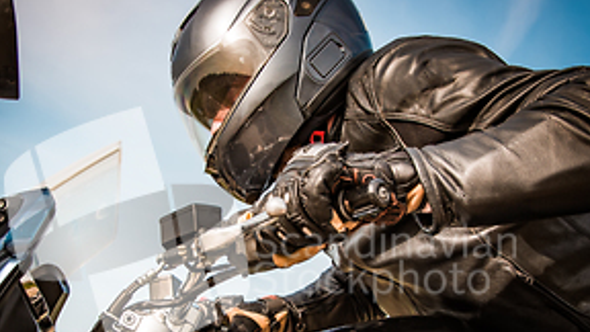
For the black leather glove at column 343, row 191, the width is 11.1 centimetres.
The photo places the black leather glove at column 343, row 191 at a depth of 82.5 centimetres.
